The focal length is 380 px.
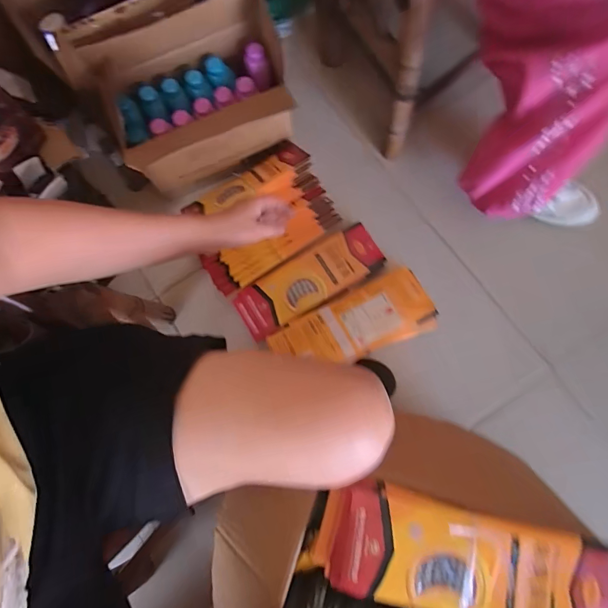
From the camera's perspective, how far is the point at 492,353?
80.9 cm

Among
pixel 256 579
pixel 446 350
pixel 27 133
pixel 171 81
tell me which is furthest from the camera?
pixel 446 350

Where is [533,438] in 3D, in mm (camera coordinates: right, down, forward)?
(433, 252, 733)

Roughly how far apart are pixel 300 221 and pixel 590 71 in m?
0.501

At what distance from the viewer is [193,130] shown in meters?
0.644

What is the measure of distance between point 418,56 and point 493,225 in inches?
14.80

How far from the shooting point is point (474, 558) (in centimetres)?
42.5

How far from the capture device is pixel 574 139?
54.9 centimetres

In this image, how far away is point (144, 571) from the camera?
2.340ft

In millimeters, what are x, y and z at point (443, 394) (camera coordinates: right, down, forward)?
(295, 190, 816)

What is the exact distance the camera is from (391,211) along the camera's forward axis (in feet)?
2.975

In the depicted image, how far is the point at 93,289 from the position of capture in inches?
21.32

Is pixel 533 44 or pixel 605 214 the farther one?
pixel 605 214

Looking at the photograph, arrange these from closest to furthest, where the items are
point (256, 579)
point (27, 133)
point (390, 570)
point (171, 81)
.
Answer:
1. point (390, 570)
2. point (256, 579)
3. point (27, 133)
4. point (171, 81)

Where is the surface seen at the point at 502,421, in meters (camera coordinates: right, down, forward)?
(0.389, 0.228, 0.758)

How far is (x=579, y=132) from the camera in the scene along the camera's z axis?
0.538 meters

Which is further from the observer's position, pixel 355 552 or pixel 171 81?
pixel 171 81

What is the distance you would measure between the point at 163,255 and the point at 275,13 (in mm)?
851

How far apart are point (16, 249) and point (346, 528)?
0.446 meters

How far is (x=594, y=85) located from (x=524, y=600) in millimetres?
611

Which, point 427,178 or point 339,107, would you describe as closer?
point 427,178

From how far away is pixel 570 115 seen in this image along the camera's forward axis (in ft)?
1.697

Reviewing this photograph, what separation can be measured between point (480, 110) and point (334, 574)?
989mm
